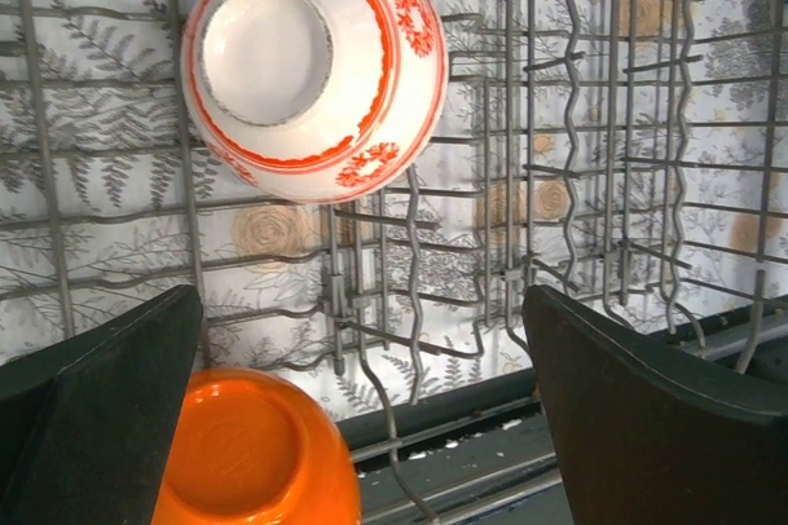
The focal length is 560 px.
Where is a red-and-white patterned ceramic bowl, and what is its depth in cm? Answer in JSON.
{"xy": [315, 52], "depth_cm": 18.2}
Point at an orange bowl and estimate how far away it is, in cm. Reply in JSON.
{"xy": [258, 470], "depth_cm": 19.4}
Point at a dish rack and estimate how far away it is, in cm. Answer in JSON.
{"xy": [615, 267], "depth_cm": 39.8}
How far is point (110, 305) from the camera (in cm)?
25.6
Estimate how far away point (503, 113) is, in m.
0.337
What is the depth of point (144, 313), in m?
0.118
